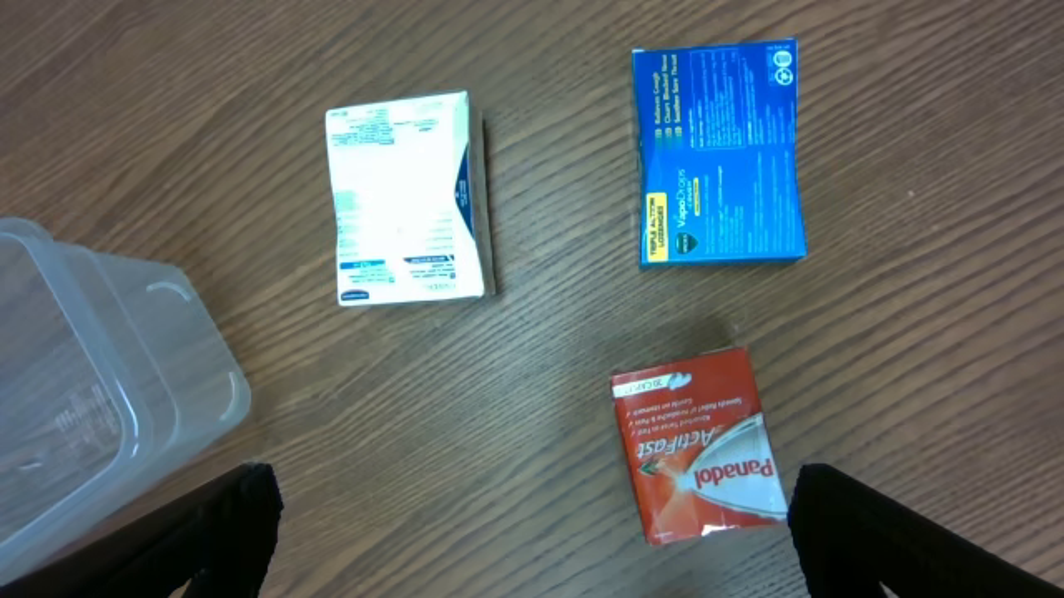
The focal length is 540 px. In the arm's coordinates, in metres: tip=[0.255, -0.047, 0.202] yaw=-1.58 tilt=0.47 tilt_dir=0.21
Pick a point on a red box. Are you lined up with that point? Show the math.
Red box: at (704, 474)
Where the gripper would land: (571, 367)
Offset right in the picture ≈ 0.068 m
Offset up in the picture ≈ -0.048 m
Picture right, in the arm's axes = (cos(yaw), sin(yaw)) = (cos(-1.58), sin(-1.58)) = (-0.009, -1.000)
Picture up, in the arm's axes = (-sin(yaw), cos(yaw)) = (1.000, -0.009)
Move = offset right · picture right + offset up · picture up = 0.068 · (-0.009, -1.000) + (-0.048) · (1.000, -0.009) = (-0.049, -0.068) m
New position = tip + move = (0.255, -0.047) + (-0.049, -0.068) = (0.206, -0.115) m
Distance to move = √((-0.049)² + (-0.068)²) = 0.084 m
Lined up (within 0.02 m)? 0.084 ≥ 0.02, so no
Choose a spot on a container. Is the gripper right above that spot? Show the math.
Container: at (123, 384)
Where the gripper would land: (571, 367)
Offset right in the picture ≈ -0.193 m
Offset up in the picture ≈ -0.002 m
Picture right, in the arm's axes = (cos(yaw), sin(yaw)) = (cos(-1.58), sin(-1.58)) = (-0.009, -1.000)
Picture up, in the arm's axes = (-sin(yaw), cos(yaw)) = (1.000, -0.009)
Move = offset right · picture right + offset up · picture up = -0.193 · (-0.009, -1.000) + (-0.002) · (1.000, -0.009) = (0.000, 0.193) m
New position = tip + move = (0.255, -0.047) + (0.000, 0.193) = (0.255, 0.146) m
Distance to move = √(0.000² + 0.193²) = 0.193 m
Lined up (within 0.02 m)? 0.193 ≥ 0.02, so no
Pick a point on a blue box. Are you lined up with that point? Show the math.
Blue box: at (715, 92)
Where the gripper would land: (571, 367)
Offset right in the picture ≈ 0.075 m
Offset up in the picture ≈ 0.144 m
Picture right, in the arm's axes = (cos(yaw), sin(yaw)) = (cos(-1.58), sin(-1.58)) = (-0.009, -1.000)
Picture up, in the arm's axes = (-sin(yaw), cos(yaw)) = (1.000, -0.009)
Move = offset right · picture right + offset up · picture up = 0.075 · (-0.009, -1.000) + 0.144 · (1.000, -0.009) = (0.143, -0.076) m
New position = tip + move = (0.255, -0.047) + (0.143, -0.076) = (0.398, -0.123) m
Distance to move = √(0.143² + (-0.076)²) = 0.162 m
Lined up (within 0.02 m)? 0.162 ≥ 0.02, so no
